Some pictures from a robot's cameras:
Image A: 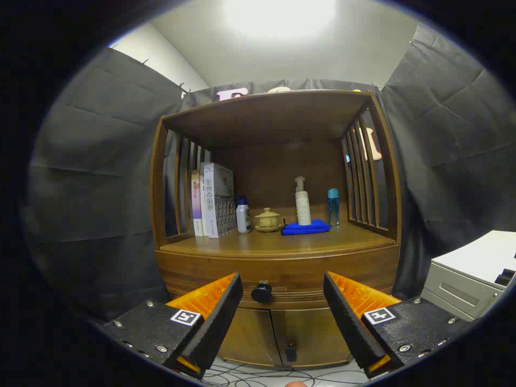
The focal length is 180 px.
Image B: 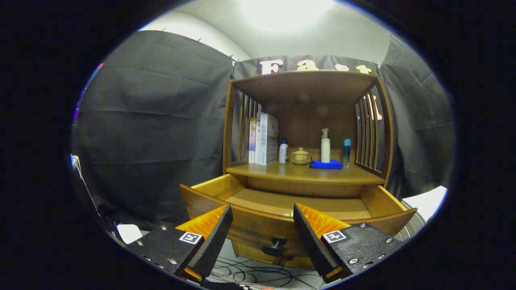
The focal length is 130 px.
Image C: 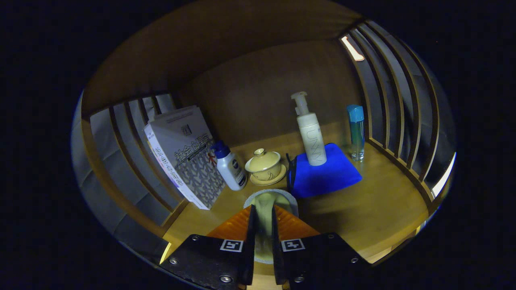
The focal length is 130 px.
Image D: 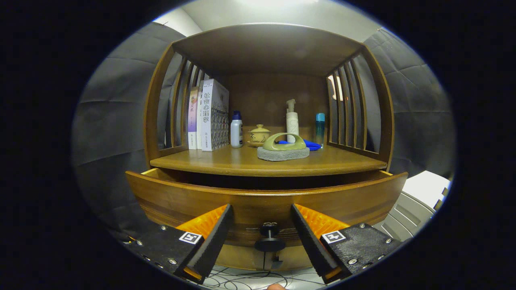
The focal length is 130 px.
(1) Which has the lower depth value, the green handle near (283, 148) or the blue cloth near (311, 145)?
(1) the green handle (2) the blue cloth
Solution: (1) the green handle
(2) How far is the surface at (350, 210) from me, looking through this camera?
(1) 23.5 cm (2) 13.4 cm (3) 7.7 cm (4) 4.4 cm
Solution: (2) 13.4 cm
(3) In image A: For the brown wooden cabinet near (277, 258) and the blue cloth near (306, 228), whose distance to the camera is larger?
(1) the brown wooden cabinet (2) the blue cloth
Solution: (2) the blue cloth
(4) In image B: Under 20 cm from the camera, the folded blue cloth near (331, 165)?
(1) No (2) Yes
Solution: (1) No
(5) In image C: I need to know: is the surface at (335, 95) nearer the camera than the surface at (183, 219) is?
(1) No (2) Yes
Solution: (1) No
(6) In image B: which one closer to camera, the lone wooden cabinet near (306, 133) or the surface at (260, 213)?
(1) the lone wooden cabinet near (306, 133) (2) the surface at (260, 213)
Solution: (2) the surface at (260, 213)
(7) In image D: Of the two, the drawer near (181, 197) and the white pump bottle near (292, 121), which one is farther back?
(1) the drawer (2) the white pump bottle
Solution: (2) the white pump bottle
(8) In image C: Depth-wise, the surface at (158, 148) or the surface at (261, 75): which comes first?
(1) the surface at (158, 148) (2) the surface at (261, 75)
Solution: (1) the surface at (158, 148)
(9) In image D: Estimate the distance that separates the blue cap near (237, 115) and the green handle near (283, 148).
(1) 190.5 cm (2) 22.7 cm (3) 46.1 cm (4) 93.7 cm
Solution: (2) 22.7 cm
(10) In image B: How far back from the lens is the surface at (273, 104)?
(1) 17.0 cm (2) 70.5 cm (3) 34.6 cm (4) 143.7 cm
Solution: (2) 70.5 cm
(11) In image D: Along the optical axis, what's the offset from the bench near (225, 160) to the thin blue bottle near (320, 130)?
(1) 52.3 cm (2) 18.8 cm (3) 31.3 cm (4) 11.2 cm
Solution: (2) 18.8 cm
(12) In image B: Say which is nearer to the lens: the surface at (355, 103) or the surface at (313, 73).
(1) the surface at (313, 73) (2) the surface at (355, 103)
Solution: (1) the surface at (313, 73)
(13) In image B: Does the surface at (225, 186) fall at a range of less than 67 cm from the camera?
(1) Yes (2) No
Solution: (1) Yes
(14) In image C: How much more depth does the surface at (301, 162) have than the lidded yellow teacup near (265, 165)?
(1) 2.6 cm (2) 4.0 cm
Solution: (2) 4.0 cm
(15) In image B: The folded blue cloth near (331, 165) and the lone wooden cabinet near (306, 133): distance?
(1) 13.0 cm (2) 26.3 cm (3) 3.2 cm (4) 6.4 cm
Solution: (2) 26.3 cm
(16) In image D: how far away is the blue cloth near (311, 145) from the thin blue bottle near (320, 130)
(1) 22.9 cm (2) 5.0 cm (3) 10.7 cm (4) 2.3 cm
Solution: (3) 10.7 cm
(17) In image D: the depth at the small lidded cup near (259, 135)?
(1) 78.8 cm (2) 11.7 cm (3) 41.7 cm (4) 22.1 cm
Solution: (3) 41.7 cm
